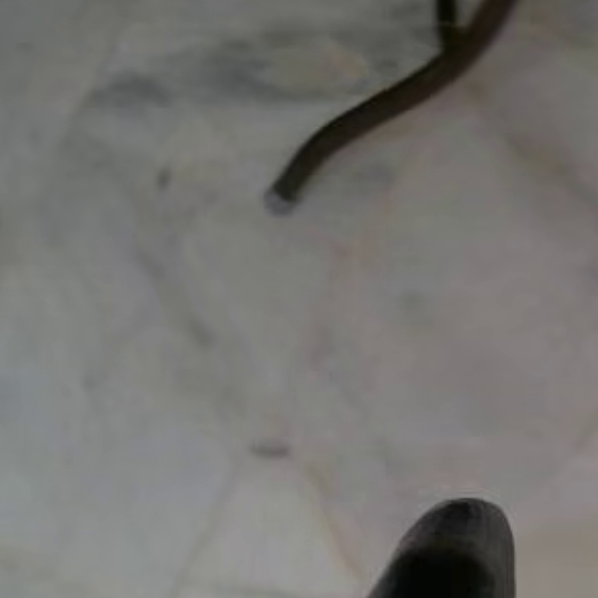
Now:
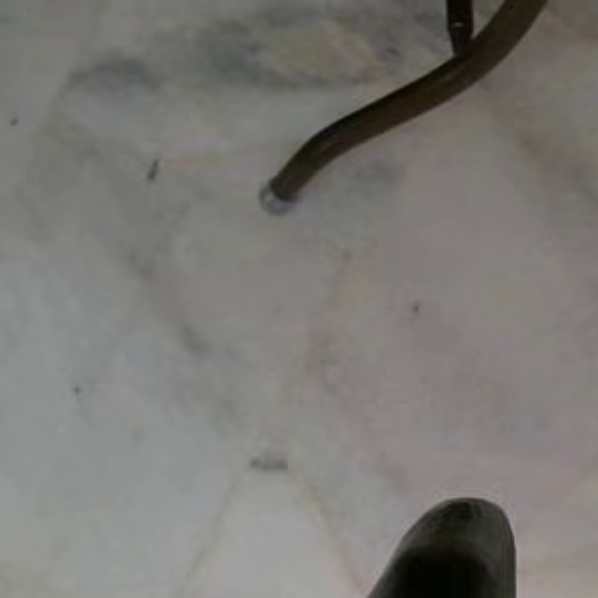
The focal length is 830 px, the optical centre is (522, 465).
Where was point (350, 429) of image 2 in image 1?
[347, 415]
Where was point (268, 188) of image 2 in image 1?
[271, 190]
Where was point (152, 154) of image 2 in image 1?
[162, 163]
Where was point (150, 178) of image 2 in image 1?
[160, 186]
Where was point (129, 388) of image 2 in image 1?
[137, 382]
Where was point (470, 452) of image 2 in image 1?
[463, 434]
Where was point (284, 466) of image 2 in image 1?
[284, 452]
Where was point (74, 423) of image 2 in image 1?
[84, 417]
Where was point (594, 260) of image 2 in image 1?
[580, 249]
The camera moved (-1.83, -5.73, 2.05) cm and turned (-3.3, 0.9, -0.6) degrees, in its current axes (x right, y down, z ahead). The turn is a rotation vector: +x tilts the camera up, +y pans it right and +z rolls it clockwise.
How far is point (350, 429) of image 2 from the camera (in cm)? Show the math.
Same point in image 1: (347, 415)
Lens distortion: small
Corrected for the turn = (347, 415) rotated by (3.3, -0.9, 0.6) degrees = (333, 365)
Parallax in y = 365 - 429 = -64 px
Pixels from centre = 365 - 465 = -100 px
Depth = (focal length * move down - pixels from centre * move ahead) / parallax = (830 * (-5.73) - (-100) * 2.05) / (-64) = (-4755.9 - (-205)) / (-64) = -4550.9 / (-64) = 71.1 cm
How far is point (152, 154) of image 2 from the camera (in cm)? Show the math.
Same point in image 1: (162, 163)
Lens distortion: small
Corrected for the turn = (162, 163) rotated by (3.3, -0.9, 0.6) degrees = (141, 101)
Parallax in y = 101 - 154 = -53 px
Pixels from centre = 101 - 465 = -364 px
Depth = (focal length * move down - pixels from centre * move ahead) / parallax = (830 * (-5.73) - (-364) * 2.05) / (-53) = (-4755.9 - (-746.2)) / (-53) = -4009.7 / (-53) = 75.7 cm
